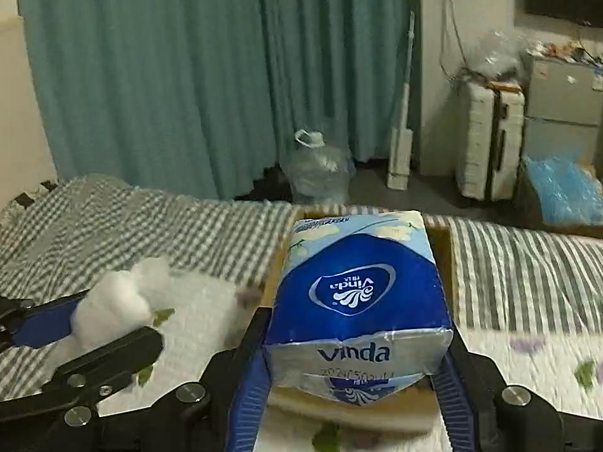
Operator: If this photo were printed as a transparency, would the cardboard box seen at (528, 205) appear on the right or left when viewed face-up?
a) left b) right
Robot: b
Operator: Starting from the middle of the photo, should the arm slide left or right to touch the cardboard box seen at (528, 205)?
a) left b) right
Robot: b
